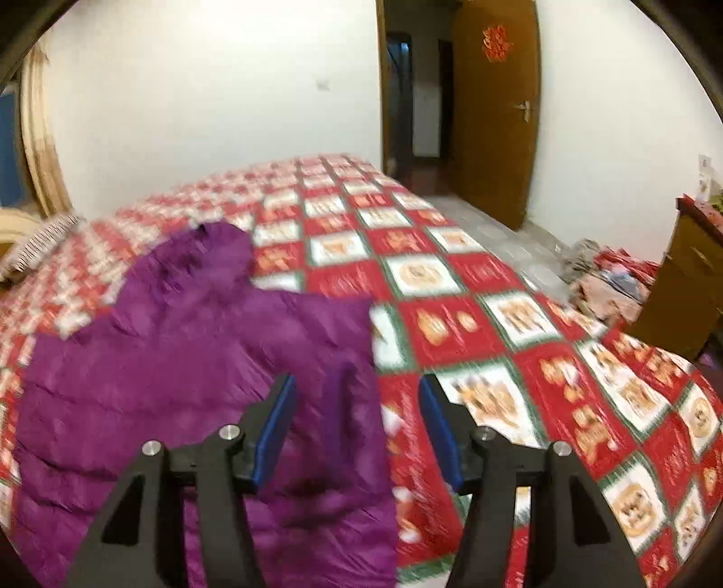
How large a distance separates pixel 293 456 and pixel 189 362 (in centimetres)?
13.6

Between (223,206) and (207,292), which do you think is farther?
(223,206)

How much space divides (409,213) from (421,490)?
45.4cm

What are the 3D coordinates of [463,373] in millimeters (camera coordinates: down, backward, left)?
(56, -224, -98)

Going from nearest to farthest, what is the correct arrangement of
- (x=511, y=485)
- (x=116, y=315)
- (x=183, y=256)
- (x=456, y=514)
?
(x=511, y=485)
(x=456, y=514)
(x=116, y=315)
(x=183, y=256)

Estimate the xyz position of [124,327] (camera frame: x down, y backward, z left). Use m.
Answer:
(0.024, -0.258, 0.280)

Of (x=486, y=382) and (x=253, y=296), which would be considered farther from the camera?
(x=253, y=296)

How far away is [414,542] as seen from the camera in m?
0.125

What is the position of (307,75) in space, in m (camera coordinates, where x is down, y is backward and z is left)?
(-1.599, -1.397, 0.304)

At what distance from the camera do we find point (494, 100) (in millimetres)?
1483

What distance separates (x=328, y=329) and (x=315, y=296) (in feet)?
0.214

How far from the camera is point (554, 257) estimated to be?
59.14 inches

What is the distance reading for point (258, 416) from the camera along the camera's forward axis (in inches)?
3.28

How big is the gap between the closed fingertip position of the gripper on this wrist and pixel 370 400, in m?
0.061

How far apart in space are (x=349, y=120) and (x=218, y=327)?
6.568ft

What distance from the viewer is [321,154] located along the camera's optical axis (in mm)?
1030

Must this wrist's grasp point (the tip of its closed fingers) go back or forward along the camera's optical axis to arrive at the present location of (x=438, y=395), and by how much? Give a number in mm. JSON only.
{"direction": "back", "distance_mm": 34}

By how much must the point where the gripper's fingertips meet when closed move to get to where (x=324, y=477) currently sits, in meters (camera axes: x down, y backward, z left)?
(0.064, -0.014, 0.017)

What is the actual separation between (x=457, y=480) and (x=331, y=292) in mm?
271

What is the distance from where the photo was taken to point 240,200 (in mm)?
636

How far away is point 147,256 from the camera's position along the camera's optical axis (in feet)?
1.162

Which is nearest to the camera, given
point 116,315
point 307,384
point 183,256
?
point 307,384

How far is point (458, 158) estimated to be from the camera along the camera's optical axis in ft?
7.291

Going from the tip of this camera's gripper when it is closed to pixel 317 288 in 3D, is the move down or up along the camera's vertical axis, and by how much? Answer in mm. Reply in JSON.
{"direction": "up", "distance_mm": 60}

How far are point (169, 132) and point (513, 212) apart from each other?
257.8 cm

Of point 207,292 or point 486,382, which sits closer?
point 486,382

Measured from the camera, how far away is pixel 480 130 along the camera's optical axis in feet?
5.884
